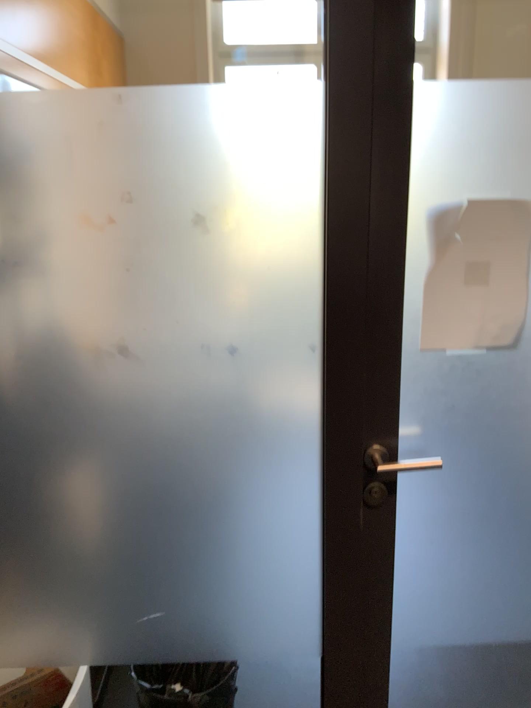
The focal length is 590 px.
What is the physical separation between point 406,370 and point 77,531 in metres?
0.78

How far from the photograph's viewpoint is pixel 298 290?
1.15 m

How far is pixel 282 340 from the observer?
3.87ft

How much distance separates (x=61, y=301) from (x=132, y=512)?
47 centimetres

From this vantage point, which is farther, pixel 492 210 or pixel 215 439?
pixel 215 439

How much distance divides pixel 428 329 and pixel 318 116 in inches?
18.3

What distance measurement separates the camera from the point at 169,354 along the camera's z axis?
1185 mm

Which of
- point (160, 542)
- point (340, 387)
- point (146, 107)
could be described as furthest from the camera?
point (160, 542)

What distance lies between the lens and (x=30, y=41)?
104 inches

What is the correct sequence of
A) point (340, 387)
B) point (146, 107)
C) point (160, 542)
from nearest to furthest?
point (146, 107), point (340, 387), point (160, 542)

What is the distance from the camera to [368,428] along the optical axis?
1210 mm

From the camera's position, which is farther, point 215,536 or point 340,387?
point 215,536

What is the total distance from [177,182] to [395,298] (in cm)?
48

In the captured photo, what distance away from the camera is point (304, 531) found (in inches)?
51.5

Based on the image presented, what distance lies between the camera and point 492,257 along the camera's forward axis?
1.16 m

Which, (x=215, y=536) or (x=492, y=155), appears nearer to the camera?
(x=492, y=155)

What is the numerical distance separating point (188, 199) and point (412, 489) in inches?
30.9

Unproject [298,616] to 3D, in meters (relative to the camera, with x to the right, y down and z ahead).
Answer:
(0.08, 0.61, 1.34)

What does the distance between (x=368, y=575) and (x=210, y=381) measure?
1.85 feet

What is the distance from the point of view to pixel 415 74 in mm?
1067

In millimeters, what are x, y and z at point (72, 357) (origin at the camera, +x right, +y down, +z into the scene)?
(-385, 21, 1185)

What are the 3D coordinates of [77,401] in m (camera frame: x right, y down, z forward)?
(-0.38, 0.11, 1.21)

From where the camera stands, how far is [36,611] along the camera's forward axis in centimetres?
134
